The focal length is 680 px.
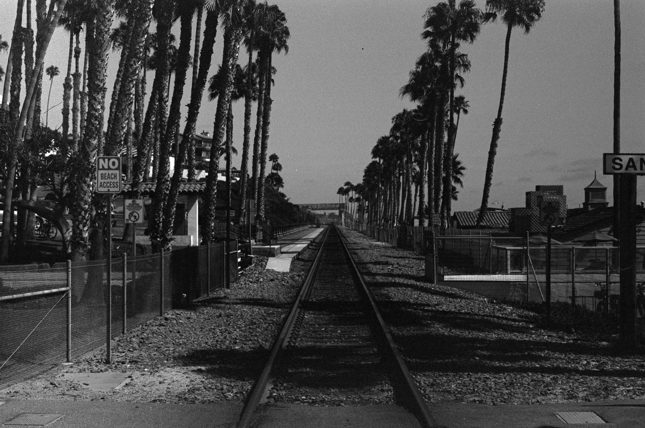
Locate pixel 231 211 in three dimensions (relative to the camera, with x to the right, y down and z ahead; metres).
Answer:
(-5.00, -0.12, 37.59)

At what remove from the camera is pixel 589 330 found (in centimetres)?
1517

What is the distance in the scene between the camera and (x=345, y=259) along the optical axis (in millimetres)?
42125

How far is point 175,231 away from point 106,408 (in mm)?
32586

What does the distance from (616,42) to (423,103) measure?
23597 millimetres

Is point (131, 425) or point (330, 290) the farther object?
point (330, 290)

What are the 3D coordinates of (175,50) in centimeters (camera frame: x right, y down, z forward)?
(-1143, -1268, 5300)

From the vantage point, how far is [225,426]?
716cm

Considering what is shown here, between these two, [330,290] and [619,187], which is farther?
[330,290]

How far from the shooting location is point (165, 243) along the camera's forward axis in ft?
78.6

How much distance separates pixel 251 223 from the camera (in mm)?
36688

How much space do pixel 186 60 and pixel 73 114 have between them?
32.8 meters

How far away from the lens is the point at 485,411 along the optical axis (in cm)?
783

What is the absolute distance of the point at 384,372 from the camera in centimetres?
1002

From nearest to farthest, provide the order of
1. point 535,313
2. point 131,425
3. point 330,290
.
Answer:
point 131,425 < point 535,313 < point 330,290

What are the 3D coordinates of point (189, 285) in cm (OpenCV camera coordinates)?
(-364, 194, 1861)

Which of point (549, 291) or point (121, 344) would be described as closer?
point (121, 344)

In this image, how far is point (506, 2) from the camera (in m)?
42.2

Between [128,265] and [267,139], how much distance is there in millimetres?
42172

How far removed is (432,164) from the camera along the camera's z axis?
182 feet

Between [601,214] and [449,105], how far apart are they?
14449mm

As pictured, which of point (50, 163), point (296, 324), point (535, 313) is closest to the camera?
point (296, 324)

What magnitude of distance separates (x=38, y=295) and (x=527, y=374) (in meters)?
7.10
